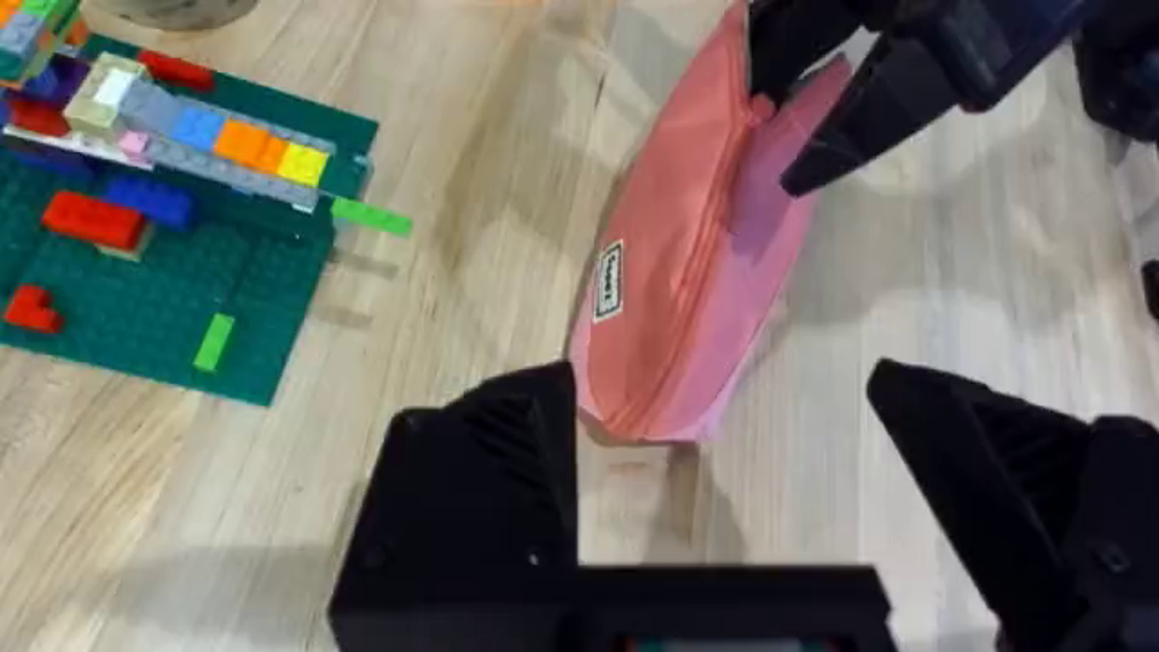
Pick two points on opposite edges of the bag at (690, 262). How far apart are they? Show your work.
Real span: about 16.5 cm
Edge pixels: (610, 435), (766, 100)
Span in the image = sqrt((766 - 610)^2 + (435 - 100)^2) = 370 px
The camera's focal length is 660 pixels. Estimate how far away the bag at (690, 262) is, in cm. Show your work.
Depth = focal length * real span / span in the image = 660 * 16.5 / 370 = 29.4 cm
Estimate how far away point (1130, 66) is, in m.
0.523
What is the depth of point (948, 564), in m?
0.345
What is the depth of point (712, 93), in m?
0.308
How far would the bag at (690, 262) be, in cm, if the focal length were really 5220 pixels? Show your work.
Depth = focal length * real span / span in the image = 5220 * 16.5 / 370 = 232.8 cm
